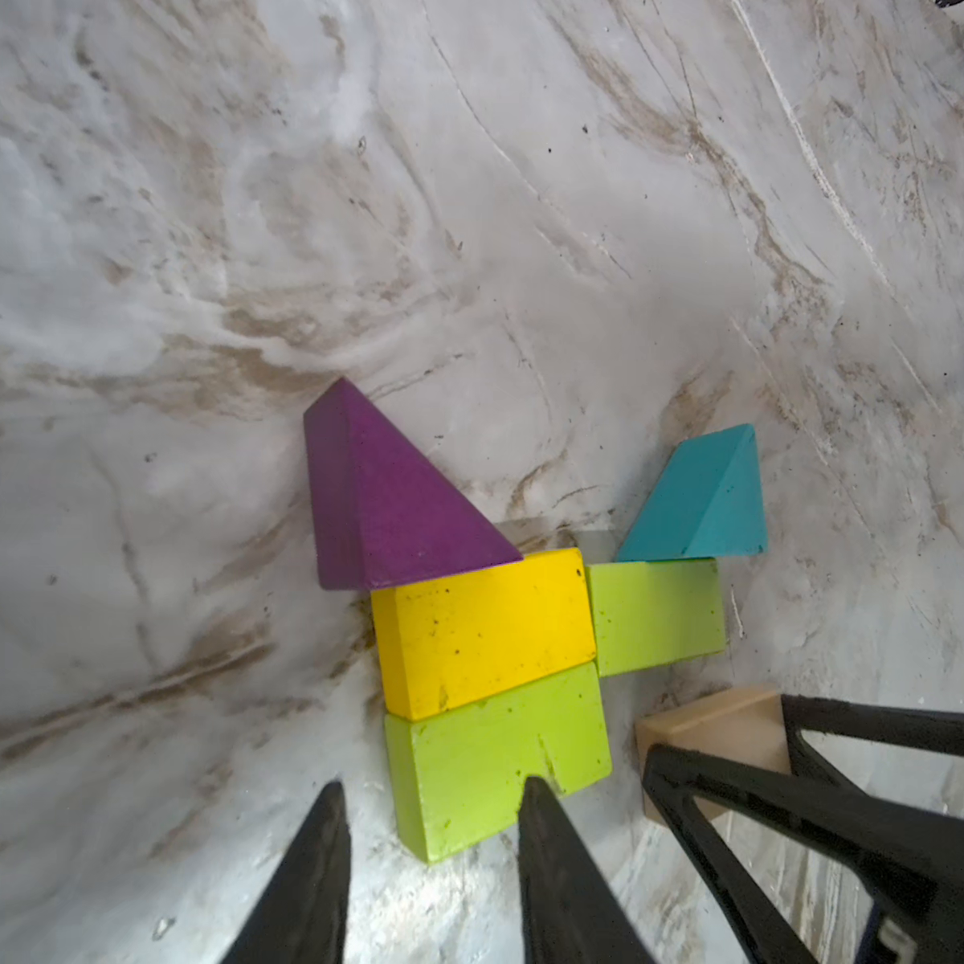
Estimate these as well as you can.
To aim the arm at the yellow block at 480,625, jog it 12 mm right and 1 mm up.
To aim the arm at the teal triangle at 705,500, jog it 84 mm right and 12 mm up.
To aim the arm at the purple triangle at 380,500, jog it 11 mm left and 38 mm up.
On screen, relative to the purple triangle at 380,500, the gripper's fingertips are lower.
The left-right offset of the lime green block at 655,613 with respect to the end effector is 68 mm right.
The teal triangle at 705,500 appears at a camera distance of 168 mm.
